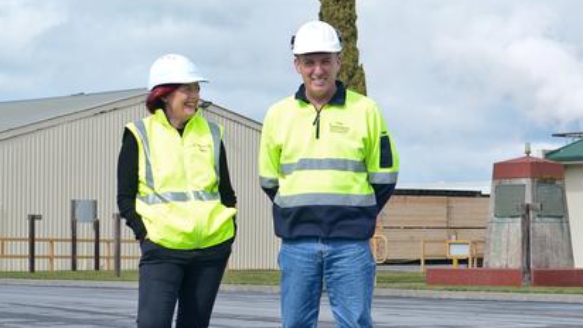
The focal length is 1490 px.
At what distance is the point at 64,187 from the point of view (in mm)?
47374

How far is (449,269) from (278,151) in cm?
2449

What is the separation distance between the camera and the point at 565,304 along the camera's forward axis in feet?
82.3

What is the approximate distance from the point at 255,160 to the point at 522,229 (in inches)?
904

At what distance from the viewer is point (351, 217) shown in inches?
294

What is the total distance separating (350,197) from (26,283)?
28533 millimetres

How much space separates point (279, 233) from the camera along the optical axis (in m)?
7.74

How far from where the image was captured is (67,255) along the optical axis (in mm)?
47517

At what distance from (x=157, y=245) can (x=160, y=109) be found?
2.31ft

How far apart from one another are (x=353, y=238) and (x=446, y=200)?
54484 millimetres

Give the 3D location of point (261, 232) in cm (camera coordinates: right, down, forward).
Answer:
(-109, 247, 5359)

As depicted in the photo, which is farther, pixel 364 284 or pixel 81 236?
pixel 81 236

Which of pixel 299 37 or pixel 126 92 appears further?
pixel 126 92

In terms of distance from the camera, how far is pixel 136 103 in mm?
49188

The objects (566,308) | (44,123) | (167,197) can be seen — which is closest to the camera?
(167,197)

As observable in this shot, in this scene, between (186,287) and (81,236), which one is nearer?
(186,287)

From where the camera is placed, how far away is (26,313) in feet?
66.5

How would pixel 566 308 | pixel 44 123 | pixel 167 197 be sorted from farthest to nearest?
pixel 44 123 > pixel 566 308 > pixel 167 197

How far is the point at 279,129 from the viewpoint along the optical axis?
7.60 metres

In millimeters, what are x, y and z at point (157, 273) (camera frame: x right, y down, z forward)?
(-655, 538, 7269)

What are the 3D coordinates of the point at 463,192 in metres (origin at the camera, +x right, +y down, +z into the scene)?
(7.33, 1.24, 63.91)

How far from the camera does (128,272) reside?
4190 centimetres

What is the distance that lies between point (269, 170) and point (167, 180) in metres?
0.58
